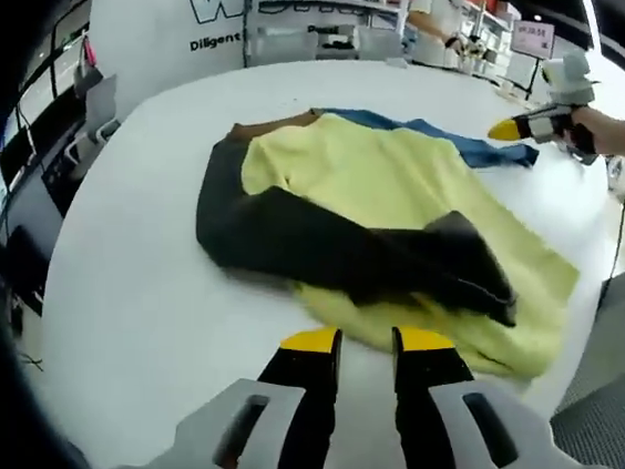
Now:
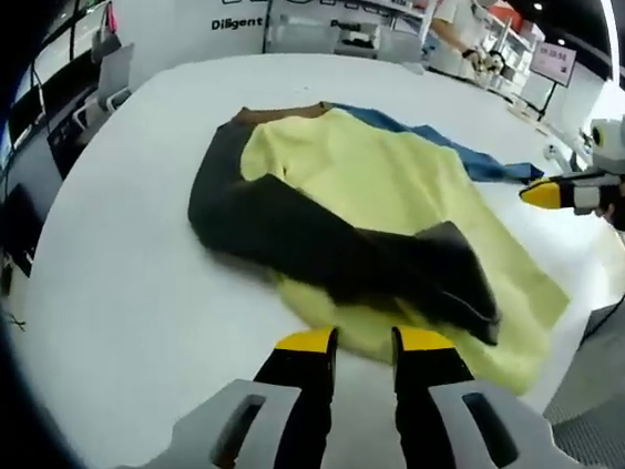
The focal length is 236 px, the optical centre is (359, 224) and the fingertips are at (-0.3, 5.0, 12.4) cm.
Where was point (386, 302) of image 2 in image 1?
[403, 297]
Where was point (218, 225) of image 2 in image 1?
[228, 243]
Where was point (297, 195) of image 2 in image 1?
[303, 203]
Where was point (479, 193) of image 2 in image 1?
[479, 180]
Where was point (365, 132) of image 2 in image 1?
[359, 134]
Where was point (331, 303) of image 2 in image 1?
[351, 304]
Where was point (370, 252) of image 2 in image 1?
[378, 252]
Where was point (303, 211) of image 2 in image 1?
[307, 220]
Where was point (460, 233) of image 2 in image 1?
[467, 221]
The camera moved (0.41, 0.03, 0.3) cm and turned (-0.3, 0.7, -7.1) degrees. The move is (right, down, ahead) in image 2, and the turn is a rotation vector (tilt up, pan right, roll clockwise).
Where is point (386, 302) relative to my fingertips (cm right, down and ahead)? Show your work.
Match in image 1: (403, 297)
Lens distortion: small
Corrected for the turn = (403, 297) rotated by (0.3, -0.7, 7.1) degrees = (391, 300)
Parallax in x = 391 - 386 = 5 px, too small to triangulate
Depth: about 14.2 cm
Right of the camera = (x - centre x) * depth / focal length = (386 - 359) * 14.2 / 236 = 1.6 cm
Down from the camera = (y - centre y) * depth / focal length = (302 - 224) * 14.2 / 236 = 4.7 cm
From the fingertips = (right, down, depth) - fingertips = (1.6, 4.7, 14.2) - (-0.3, 5.0, 12.4) = (1.9, -0.3, 1.8) cm
Between the fingers? no
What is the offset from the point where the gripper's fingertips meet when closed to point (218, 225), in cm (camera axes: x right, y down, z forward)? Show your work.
Match in image 1: (228, 243)
Lens distortion: too large to triangulate
Depth: about 13.9 cm
Right of the camera: about -9.5 cm
Down from the camera: about 0.0 cm
From the fingertips = (right, down, depth) - fingertips = (-9.5, 0.0, 13.9) - (-0.3, 5.0, 12.4) = (-9.2, -5.0, 1.5) cm
Between the fingers? no
